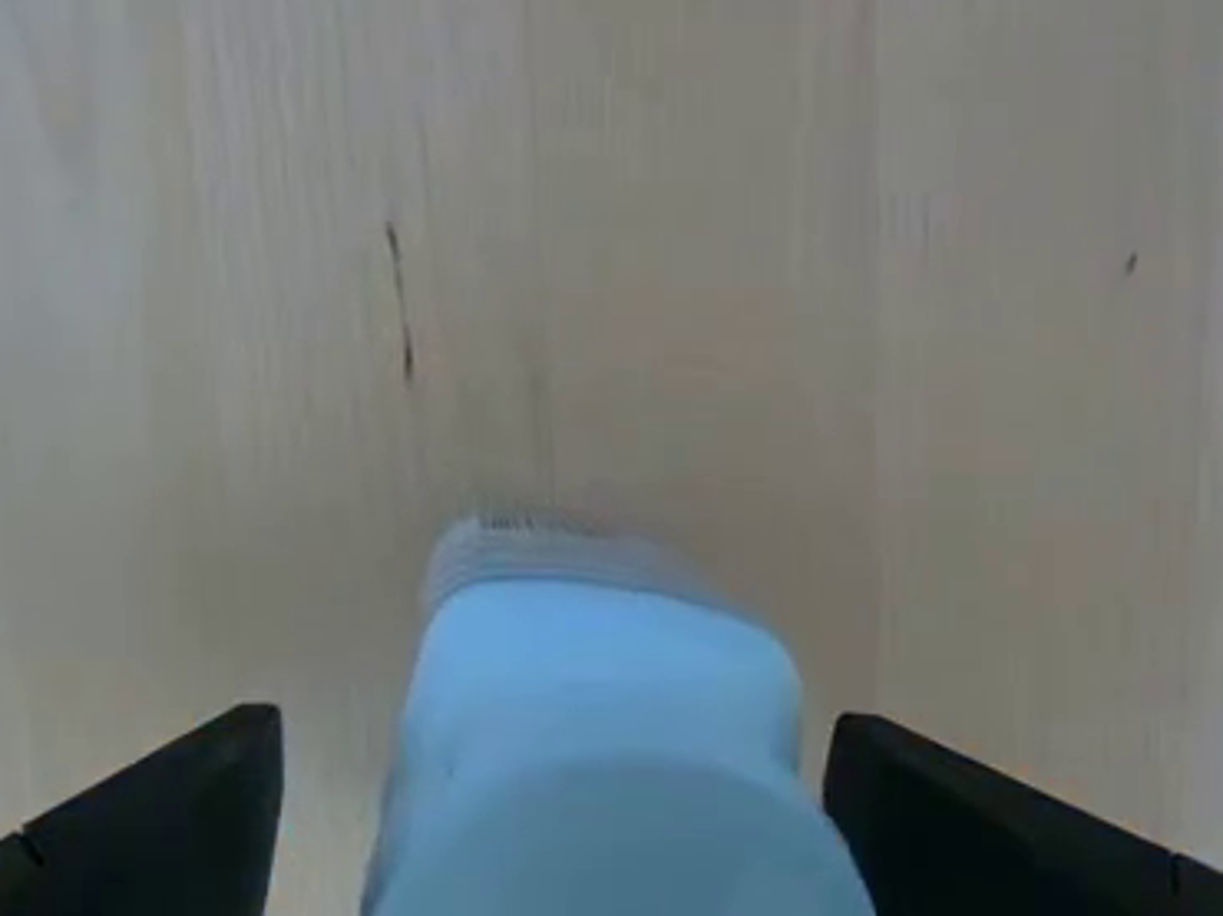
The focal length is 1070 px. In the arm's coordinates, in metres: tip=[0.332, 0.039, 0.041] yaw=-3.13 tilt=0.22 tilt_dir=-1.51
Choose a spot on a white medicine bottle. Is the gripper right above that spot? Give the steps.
White medicine bottle: pixel (616, 861)
Going straight down, the gripper lands at: (561, 763)
Gap right in the image ≈ 0.001 m
Gap up in the image ≈ 0.004 m
Image right, in the arm's axes = (cos(yaw), sin(yaw)) = (cos(-3.13), sin(-3.13)) = (-1.000, -0.012)
Image up, in the arm's axes = (-sin(yaw), cos(yaw)) = (0.012, -1.000)
Move = gap right × image right + gap up × image up = 0.001 × (-1.000, -0.012) + 0.004 × (0.012, -1.000) = (-0.001, -0.004) m
Target = tip + move = (0.332, 0.039) + (-0.001, -0.004) = (0.331, 0.035) m
Length of the move = √((-0.001)² + (-0.004)²) = 0.004 m
Lined up (within 0.02 m)? 0.004 < 0.02, so yes
